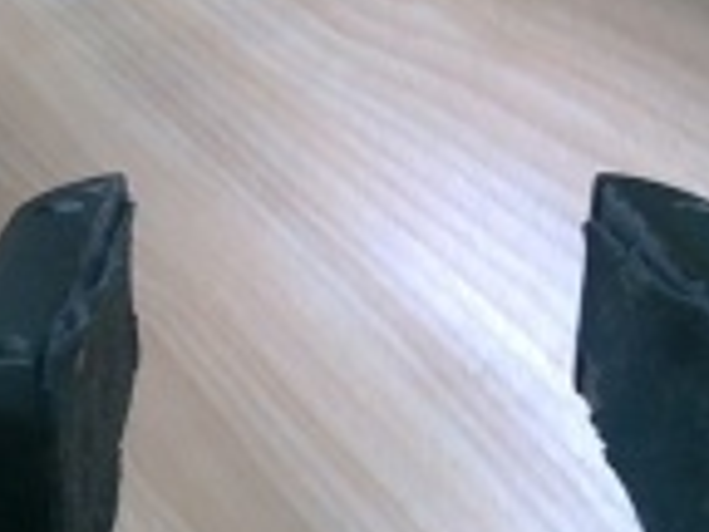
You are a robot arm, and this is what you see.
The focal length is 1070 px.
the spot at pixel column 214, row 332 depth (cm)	26.9
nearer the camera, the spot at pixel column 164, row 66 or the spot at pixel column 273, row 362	spot at pixel column 273, row 362
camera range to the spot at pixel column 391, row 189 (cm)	27.9
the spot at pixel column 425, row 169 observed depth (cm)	28.0
